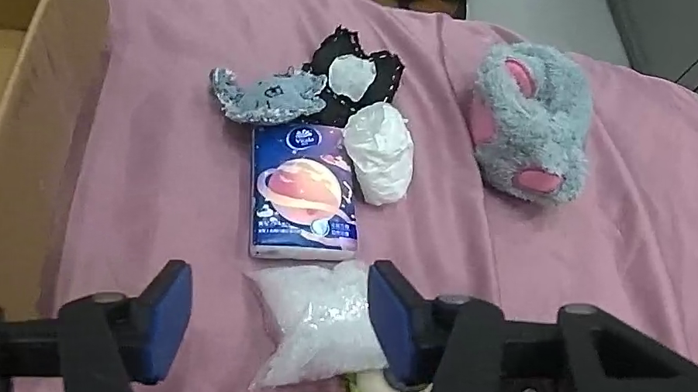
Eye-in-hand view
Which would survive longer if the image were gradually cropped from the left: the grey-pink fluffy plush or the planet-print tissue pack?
the grey-pink fluffy plush
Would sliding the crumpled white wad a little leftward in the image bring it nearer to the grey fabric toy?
yes
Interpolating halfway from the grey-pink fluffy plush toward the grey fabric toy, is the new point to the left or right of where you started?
left
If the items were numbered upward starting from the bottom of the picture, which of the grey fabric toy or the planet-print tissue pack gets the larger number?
the grey fabric toy
